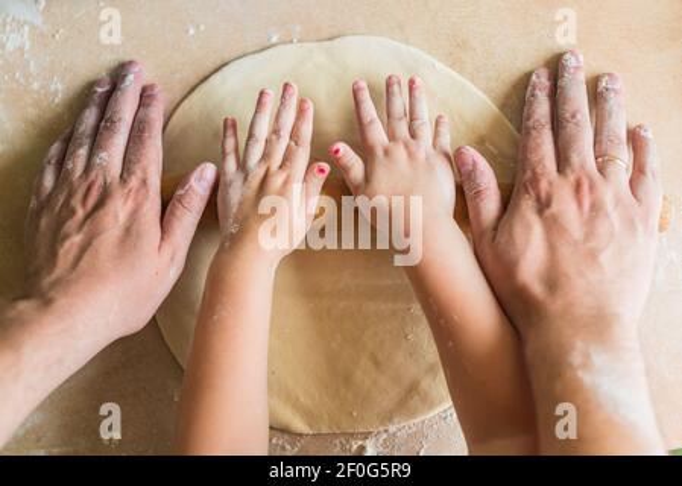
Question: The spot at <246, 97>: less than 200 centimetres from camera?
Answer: yes

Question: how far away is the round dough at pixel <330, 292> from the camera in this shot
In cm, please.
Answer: The range from the camera to the round dough at pixel <330, 292> is 77.3 centimetres.

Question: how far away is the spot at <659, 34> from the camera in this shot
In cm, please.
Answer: In camera coordinates, the spot at <659, 34> has a depth of 82.8 centimetres.

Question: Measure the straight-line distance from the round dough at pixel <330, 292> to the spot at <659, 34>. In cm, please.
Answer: A string stretched from the round dough at pixel <330, 292> to the spot at <659, 34> would measure 31.6 centimetres.

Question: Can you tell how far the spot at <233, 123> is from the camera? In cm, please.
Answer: The estimated depth of the spot at <233, 123> from the camera is 77.0 centimetres.

